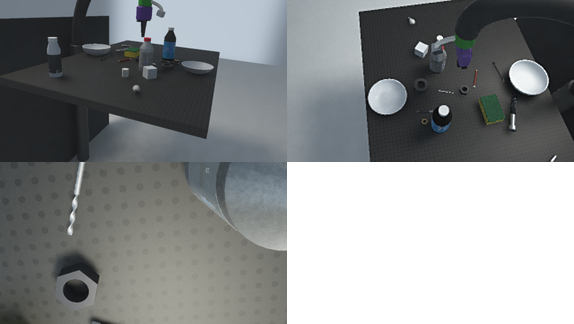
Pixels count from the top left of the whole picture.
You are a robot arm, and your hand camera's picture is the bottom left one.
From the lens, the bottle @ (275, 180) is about 109 millimeters away.
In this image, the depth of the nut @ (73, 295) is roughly 241 millimeters.
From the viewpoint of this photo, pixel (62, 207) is 225 millimeters away.
